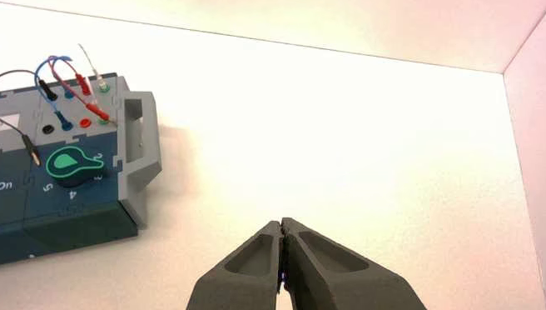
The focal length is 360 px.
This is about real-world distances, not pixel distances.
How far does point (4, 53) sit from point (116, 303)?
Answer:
533 mm
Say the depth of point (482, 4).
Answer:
541 mm
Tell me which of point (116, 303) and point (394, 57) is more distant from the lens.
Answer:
point (394, 57)
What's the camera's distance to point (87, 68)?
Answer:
614 mm
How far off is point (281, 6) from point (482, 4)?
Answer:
305 mm
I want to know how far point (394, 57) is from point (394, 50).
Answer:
14 mm
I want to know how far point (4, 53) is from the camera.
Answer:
634 mm
